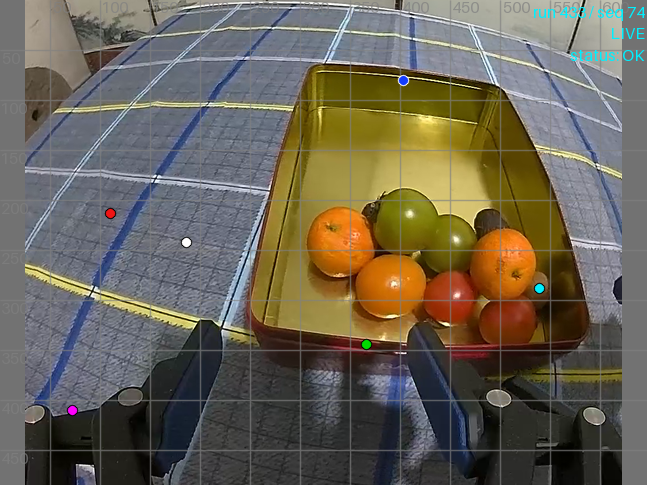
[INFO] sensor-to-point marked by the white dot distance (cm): 23.0
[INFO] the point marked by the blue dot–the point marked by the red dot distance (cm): 27.1
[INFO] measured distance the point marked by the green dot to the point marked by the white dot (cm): 14.8
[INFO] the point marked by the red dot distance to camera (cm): 24.6
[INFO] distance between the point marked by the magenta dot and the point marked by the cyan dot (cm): 29.0
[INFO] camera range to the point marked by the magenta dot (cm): 15.6
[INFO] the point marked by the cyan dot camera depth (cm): 18.1
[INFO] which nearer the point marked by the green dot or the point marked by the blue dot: point marked by the green dot
